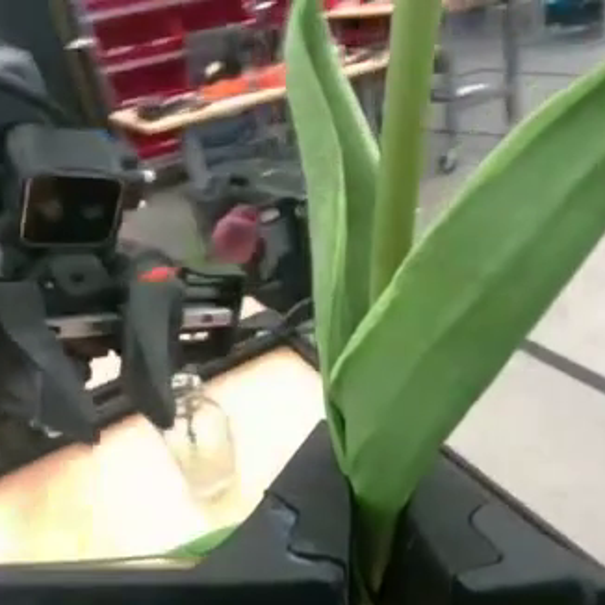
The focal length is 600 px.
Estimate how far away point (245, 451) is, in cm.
67.8
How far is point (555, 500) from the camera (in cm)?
158.9
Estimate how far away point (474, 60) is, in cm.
423.1
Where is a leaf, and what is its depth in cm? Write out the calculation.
Position in the image: (489, 268)
Endpoints: (456, 202), (567, 283)
Apparent span = sqrt((567 - 456)**2 + (283 - 202)**2) = 137 px
Physical span ~ 1.6 cm
Depth = focal length * physical span / apparent span = 600 * 1.6 / 137 = 7.0 cm
